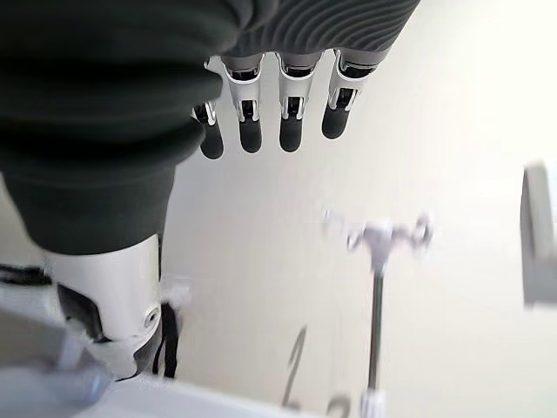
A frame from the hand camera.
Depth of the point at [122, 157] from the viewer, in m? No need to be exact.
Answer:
roughly 0.05 m
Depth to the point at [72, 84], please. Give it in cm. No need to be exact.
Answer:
roughly 4 cm
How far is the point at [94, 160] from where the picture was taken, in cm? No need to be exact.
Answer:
roughly 4 cm
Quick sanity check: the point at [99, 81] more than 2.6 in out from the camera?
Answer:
no
